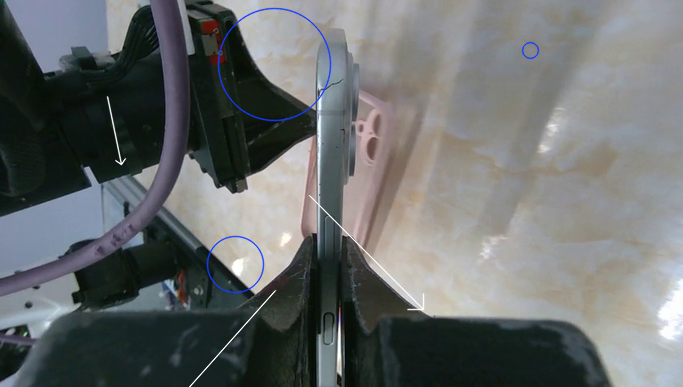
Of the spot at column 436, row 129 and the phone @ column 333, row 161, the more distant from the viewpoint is the spot at column 436, row 129.
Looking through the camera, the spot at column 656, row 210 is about 17.3 cm away.
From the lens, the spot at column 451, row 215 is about 24.4 cm away.
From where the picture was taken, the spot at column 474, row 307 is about 24.5 cm away.
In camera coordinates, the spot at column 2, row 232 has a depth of 61.9 cm.
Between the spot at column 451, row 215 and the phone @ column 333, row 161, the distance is 16.8 cm.
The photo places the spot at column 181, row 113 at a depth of 13.2 cm.
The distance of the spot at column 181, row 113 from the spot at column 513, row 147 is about 18.3 cm.
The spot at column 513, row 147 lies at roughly 21.0 cm from the camera.
